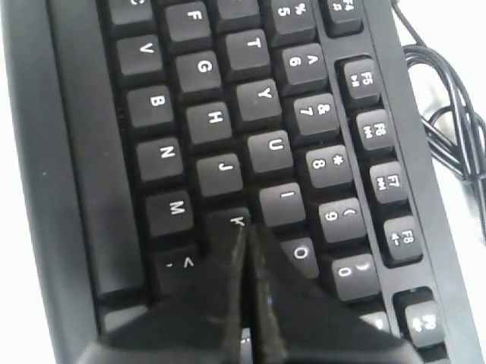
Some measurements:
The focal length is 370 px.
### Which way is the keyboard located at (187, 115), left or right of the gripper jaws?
left

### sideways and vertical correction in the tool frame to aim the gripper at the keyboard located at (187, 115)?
left 2.0 cm, up 4.4 cm

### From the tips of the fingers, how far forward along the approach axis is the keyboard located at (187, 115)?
2.9 cm

